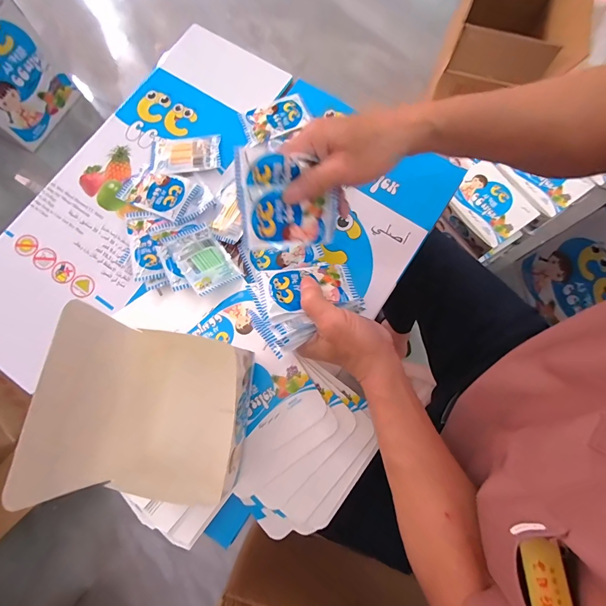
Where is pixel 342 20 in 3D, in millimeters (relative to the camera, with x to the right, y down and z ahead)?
(149, -1062, 1288)

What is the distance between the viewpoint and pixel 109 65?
1.686 m

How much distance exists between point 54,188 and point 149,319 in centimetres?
25.4

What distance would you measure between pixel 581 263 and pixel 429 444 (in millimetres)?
790

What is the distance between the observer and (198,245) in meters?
0.457

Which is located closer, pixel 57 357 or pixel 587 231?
pixel 57 357

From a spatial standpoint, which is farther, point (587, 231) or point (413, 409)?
point (587, 231)

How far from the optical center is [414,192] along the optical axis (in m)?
0.493

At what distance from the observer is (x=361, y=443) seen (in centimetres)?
39.2

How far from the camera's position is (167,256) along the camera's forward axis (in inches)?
17.42

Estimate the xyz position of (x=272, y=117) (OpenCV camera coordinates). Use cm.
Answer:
(-4.6, -27.6, 50.9)

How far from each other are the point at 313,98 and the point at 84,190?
36.8cm

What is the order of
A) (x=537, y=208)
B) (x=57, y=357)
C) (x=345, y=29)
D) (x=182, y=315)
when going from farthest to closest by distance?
(x=345, y=29) > (x=537, y=208) > (x=182, y=315) > (x=57, y=357)

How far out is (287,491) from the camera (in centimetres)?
38.1

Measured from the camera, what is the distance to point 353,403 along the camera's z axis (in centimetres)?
40.2

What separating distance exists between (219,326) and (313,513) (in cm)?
23.9

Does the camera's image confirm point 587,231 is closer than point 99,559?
Yes

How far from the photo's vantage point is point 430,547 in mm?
297

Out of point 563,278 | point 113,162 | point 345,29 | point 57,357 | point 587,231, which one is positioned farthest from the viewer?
point 345,29

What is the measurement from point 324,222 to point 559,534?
1.020 feet

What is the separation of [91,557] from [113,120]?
1096mm

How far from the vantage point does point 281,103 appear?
515 millimetres

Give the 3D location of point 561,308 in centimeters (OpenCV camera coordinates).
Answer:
(69.5, 1.4, 92.1)
